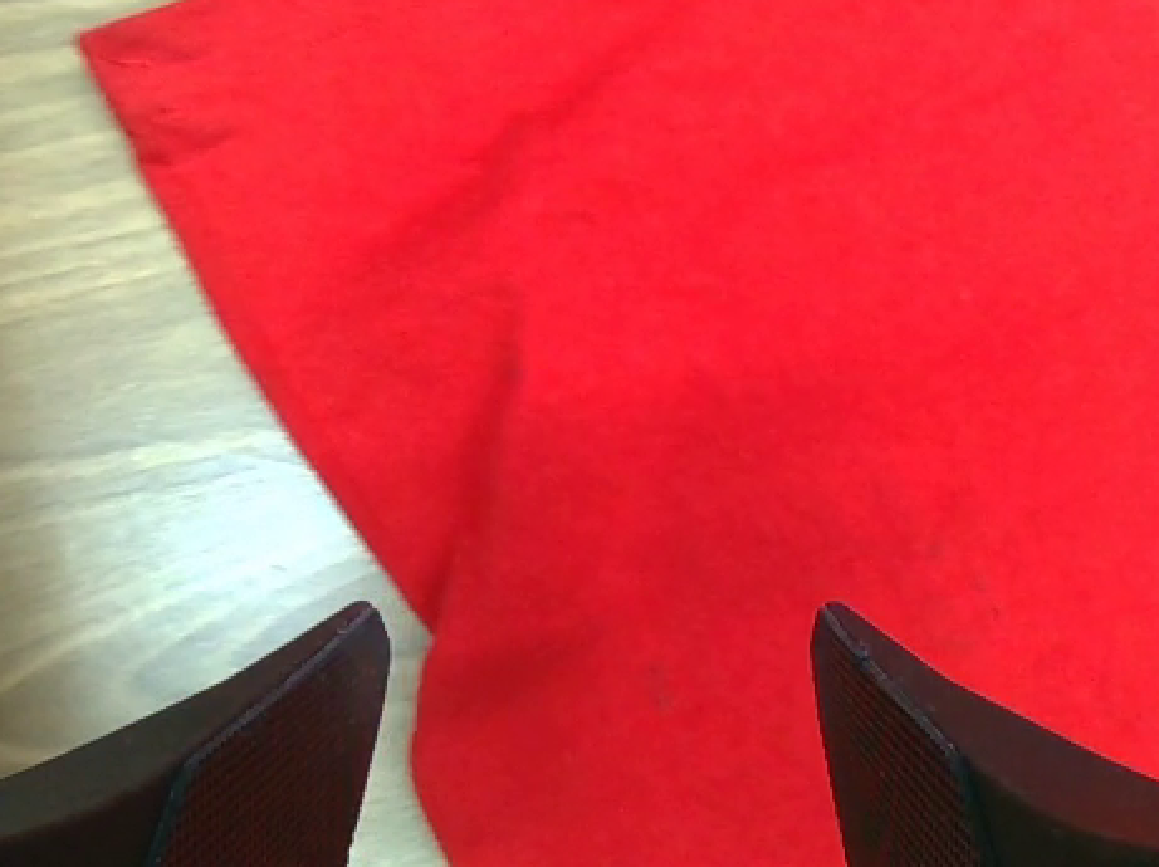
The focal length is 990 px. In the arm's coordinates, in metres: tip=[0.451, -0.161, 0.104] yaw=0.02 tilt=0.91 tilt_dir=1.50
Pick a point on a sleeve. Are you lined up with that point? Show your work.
Sleeve: pixel (318, 111)
Spot straight below the gripper: (566, 593)
Gap right in the image ≈ -0.057 m
Gap up in the image ≈ 0.109 m
Image right, in the arm's axes = (cos(yaw), sin(yaw)) = (cos(0.02), sin(0.02)) = (1.000, 0.020)
Image up, in the arm's axes = (-sin(yaw), cos(yaw)) = (-0.020, 1.000)
Move = gap right · image right + gap up · image up = -0.057 · (1.000, 0.020) + 0.109 · (-0.020, 1.000) = (-0.059, 0.108) m
New position = tip + move = (0.451, -0.161) + (-0.059, 0.108) = (0.392, -0.053) m
Distance to move = √((-0.059)² + 0.108²) = 0.123 m
Lined up (within 0.02 m)? 0.123 ≥ 0.02, so no
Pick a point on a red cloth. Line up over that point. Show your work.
Red cloth: pixel (710, 262)
Spot straight below the gripper: (566, 593)
Gap right in the image ≈ 0.034 m
Gap up in the image ≈ 0.078 m
Image right, in the arm's axes = (cos(yaw), sin(yaw)) = (cos(0.02), sin(0.02)) = (1.000, 0.020)
Image up, in the arm's axes = (-sin(yaw), cos(yaw)) = (-0.020, 1.000)
Move = gap right · image right + gap up · image up = 0.034 · (1.000, 0.020) + 0.078 · (-0.020, 1.000) = (0.032, 0.079) m
New position = tip + move = (0.451, -0.161) + (0.032, 0.079) = (0.483, -0.082) m
Distance to move = √(0.032² + 0.079²) = 0.085 m
Lined up already (within 0.02 m)? 0.085 ≥ 0.02, so no
